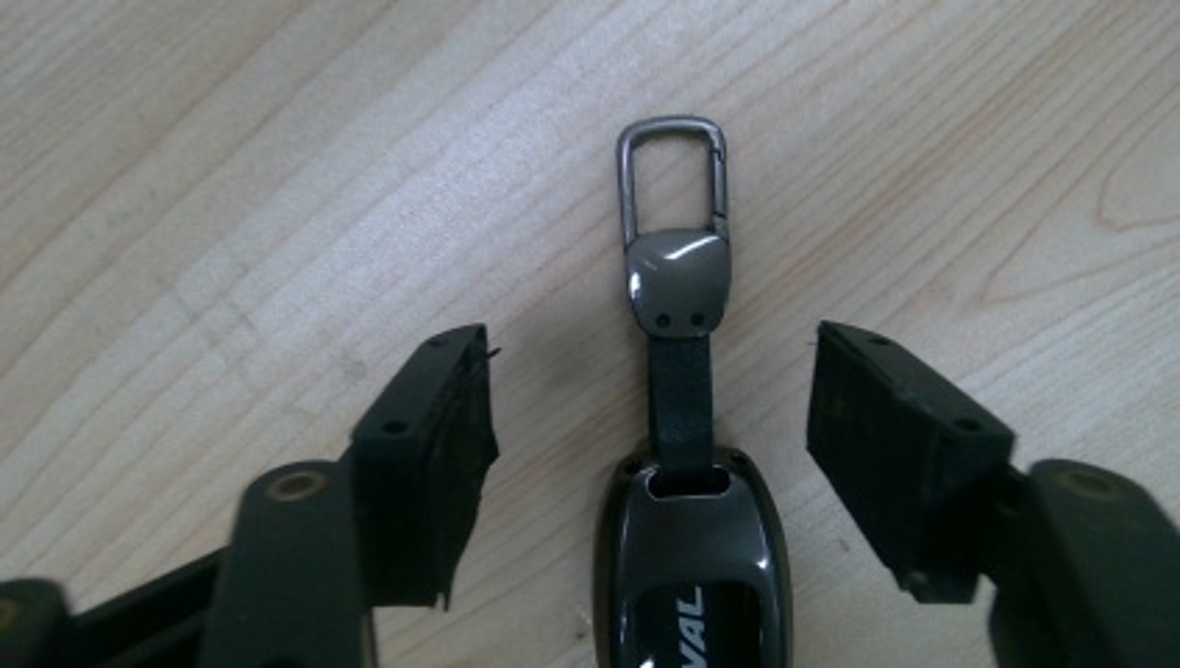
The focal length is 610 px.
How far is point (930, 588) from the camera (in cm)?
7.5
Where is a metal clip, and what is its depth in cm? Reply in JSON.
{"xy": [677, 257], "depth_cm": 11.8}
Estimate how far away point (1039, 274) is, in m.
0.127
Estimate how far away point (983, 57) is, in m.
0.120
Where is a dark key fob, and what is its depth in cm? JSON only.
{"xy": [691, 560], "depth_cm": 11.1}
